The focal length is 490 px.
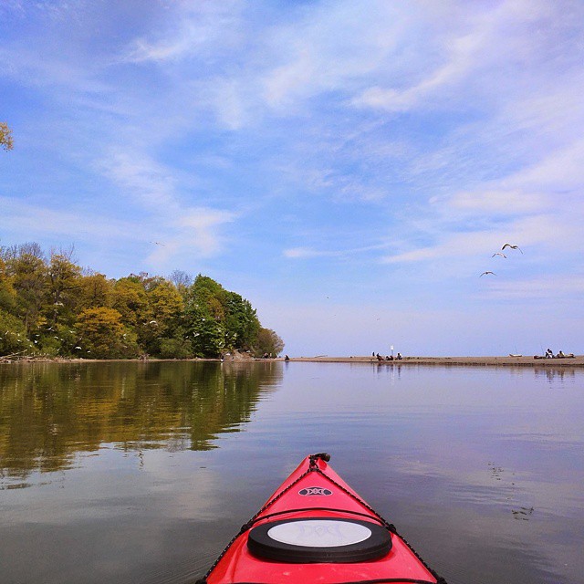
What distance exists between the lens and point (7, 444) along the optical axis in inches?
432

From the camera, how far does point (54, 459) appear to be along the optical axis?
990cm

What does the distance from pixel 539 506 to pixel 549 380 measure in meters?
35.7

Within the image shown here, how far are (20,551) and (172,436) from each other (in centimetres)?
699

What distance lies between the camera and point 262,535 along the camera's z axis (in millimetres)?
4289

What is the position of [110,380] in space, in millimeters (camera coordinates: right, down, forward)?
(-11562, 5679, 31266)

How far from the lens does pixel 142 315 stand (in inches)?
3123

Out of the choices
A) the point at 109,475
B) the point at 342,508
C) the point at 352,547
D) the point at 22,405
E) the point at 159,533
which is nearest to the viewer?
the point at 352,547

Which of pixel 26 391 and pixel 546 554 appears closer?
pixel 546 554

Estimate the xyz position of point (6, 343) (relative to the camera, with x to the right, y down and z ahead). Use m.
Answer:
(-32.36, 5.85, 55.59)

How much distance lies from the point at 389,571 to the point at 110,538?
12.6ft

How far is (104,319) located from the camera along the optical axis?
67438 millimetres

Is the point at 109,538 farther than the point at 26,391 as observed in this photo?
No

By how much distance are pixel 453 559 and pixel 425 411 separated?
44.9 feet

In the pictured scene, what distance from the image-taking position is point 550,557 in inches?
222

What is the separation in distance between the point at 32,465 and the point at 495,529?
26.8ft

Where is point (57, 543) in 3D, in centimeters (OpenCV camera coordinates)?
(-282, 302, 588)

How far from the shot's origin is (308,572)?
3.73 m

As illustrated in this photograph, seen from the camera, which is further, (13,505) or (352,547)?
(13,505)

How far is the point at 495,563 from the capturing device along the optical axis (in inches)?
215

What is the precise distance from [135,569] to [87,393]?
1894cm

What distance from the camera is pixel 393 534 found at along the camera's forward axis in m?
4.64

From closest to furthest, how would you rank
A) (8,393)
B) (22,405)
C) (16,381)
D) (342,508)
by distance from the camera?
(342,508)
(22,405)
(8,393)
(16,381)
